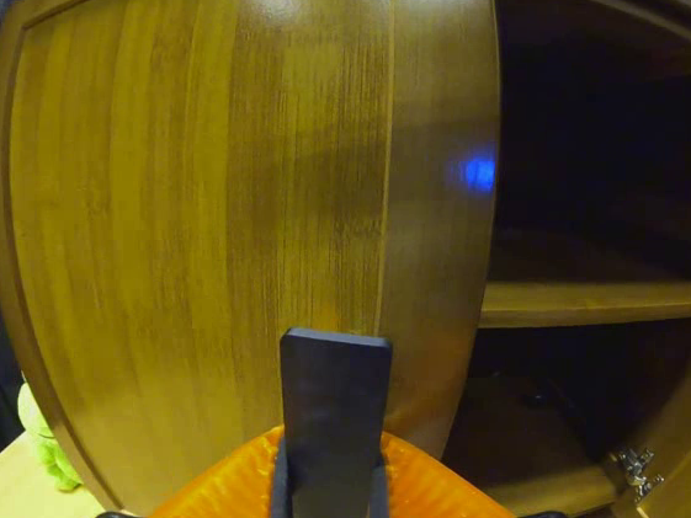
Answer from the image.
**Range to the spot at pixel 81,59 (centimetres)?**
11.3 centimetres

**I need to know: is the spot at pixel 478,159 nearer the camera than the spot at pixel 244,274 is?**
yes

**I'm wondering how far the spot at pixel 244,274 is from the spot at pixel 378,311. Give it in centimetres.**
4.8 centimetres

